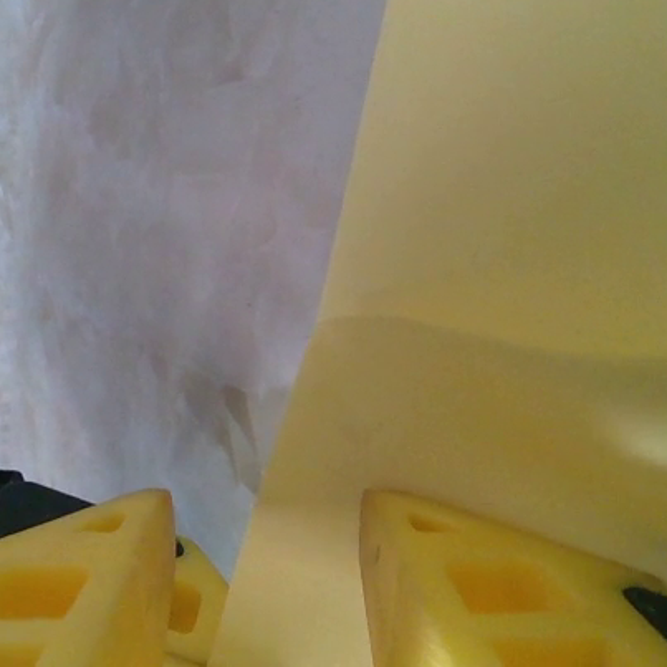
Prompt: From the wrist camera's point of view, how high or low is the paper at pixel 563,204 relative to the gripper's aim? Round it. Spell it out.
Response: Up: five centimetres

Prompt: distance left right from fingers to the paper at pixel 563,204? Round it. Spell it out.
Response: Right: three centimetres

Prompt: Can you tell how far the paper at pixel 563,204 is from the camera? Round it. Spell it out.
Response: Eight centimetres

